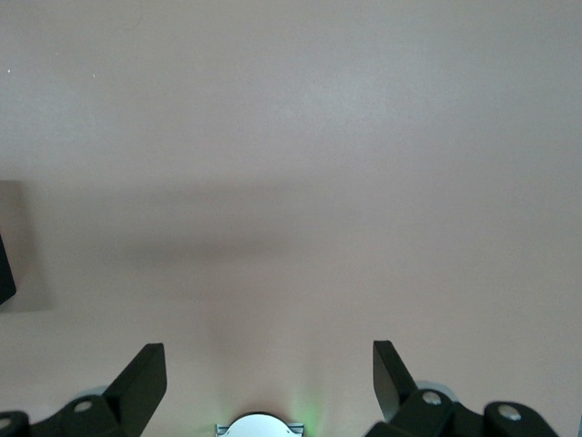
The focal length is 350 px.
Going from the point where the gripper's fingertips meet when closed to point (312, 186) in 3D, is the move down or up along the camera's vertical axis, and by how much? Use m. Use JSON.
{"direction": "up", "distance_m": 0.119}

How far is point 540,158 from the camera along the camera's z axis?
1.983 feet

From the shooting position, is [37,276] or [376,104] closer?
[376,104]

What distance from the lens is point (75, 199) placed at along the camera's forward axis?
0.626 metres

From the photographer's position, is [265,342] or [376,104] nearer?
[376,104]

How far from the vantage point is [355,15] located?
0.554m

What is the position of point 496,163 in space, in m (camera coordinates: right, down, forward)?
(0.352, -0.098, 0.607)

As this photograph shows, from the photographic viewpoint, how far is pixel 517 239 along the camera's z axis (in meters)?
0.639

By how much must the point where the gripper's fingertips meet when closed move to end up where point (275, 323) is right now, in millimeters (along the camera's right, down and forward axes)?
(-23, 141, 518)

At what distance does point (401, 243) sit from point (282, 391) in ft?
1.263

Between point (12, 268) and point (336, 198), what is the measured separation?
620 mm

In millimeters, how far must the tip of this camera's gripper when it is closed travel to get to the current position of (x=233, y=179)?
481

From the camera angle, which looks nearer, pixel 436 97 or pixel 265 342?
pixel 436 97

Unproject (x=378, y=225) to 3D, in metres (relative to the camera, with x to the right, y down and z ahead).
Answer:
(0.154, 0.010, 0.634)

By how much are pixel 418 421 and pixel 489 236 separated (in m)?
0.633

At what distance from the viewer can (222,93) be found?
583mm

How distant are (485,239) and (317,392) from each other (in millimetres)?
444

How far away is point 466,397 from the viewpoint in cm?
71.8

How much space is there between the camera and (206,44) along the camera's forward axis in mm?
565

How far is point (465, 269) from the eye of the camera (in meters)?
0.653

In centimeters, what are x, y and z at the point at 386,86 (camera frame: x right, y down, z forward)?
(15.5, -21.9, 57.9)

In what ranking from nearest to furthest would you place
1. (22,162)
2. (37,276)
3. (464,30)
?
(464,30), (22,162), (37,276)

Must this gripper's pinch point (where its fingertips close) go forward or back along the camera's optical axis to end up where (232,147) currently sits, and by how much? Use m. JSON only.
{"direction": "forward", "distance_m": 0.440}

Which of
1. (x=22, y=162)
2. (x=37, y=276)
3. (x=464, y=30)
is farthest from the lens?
(x=37, y=276)

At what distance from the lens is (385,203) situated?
2.050 feet

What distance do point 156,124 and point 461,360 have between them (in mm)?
728

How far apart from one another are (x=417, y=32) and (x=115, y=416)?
63.0cm
